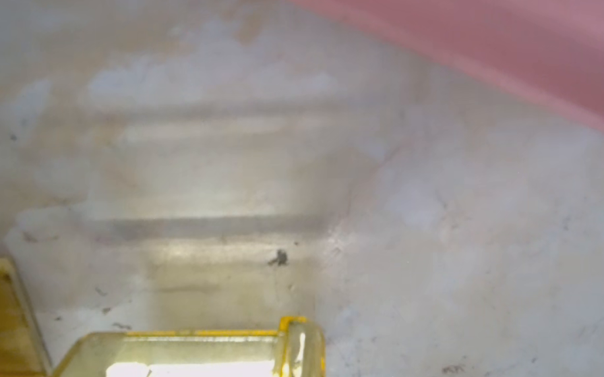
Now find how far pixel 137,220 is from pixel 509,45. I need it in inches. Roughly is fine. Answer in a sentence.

As the crow flies, pixel 509,45 to pixel 137,220 is 4 in.

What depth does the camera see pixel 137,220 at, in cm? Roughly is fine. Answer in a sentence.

Relative to the camera, pixel 137,220 sits at a depth of 12 cm.

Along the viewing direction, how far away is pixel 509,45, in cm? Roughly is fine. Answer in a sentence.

Pixel 509,45 has a depth from the camera of 8 cm.

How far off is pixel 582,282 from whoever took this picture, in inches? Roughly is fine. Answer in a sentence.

The z-distance from the camera to pixel 582,282 is 5 in.

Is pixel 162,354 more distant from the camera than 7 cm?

yes

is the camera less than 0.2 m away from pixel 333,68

yes

